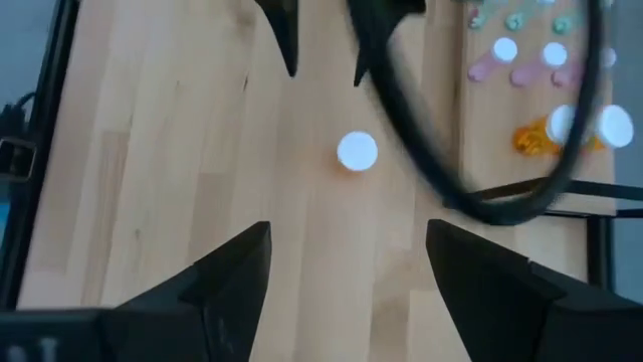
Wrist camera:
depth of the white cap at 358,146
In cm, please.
36.5
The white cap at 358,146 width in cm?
4.5
